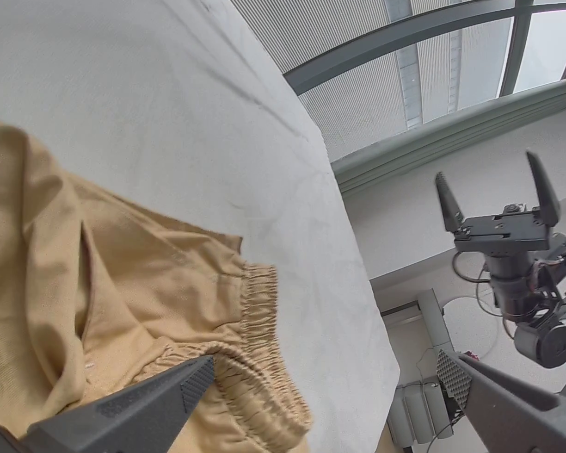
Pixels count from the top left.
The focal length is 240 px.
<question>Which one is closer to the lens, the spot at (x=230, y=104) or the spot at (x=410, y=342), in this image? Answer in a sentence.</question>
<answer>That would be the spot at (x=230, y=104).</answer>
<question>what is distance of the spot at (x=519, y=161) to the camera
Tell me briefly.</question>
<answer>Roughly 137 centimeters from the viewpoint.</answer>
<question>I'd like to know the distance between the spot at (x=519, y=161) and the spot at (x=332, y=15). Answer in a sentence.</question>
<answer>I'd say 183 centimeters.</answer>
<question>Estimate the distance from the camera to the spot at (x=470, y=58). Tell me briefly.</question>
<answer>Approximately 105 centimeters.</answer>
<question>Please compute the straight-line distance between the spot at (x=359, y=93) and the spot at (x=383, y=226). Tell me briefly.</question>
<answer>Approximately 105 centimeters.</answer>
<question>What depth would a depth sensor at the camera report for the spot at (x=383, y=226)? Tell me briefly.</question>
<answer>184 centimeters, roughly.</answer>
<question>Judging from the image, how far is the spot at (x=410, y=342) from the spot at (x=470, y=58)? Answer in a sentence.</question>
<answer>It's about 250 centimeters.</answer>
